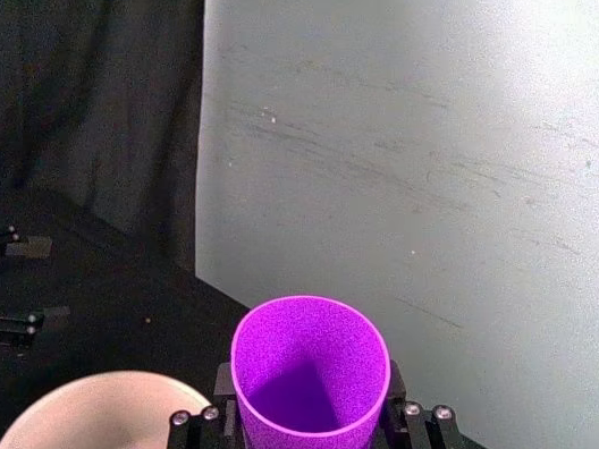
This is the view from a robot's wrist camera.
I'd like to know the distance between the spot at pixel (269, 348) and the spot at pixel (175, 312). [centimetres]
Somewhere around 39.1 centimetres.
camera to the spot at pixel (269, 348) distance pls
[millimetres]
Depth: 167 millimetres.
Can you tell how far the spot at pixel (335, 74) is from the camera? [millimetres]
759 millimetres from the camera.
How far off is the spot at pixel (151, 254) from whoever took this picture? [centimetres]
Around 63.8 centimetres.
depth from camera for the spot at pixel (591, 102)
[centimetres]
Roughly 58.0 centimetres.
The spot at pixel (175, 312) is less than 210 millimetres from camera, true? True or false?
false
